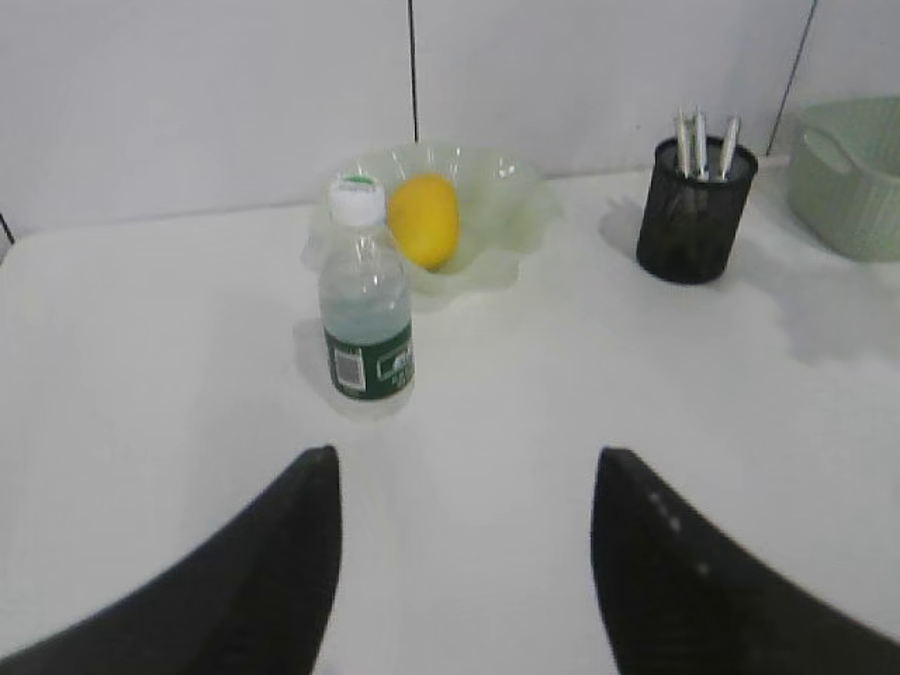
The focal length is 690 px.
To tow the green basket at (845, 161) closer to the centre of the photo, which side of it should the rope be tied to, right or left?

left

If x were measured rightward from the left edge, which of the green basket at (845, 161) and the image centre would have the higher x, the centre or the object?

the object

